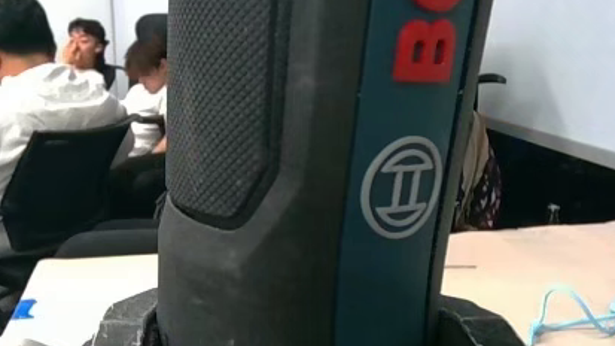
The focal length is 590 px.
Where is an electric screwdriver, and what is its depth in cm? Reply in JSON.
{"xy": [328, 26], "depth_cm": 5.7}
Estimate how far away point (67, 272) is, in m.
0.655
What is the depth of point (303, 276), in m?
0.064
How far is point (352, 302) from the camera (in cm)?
6.6
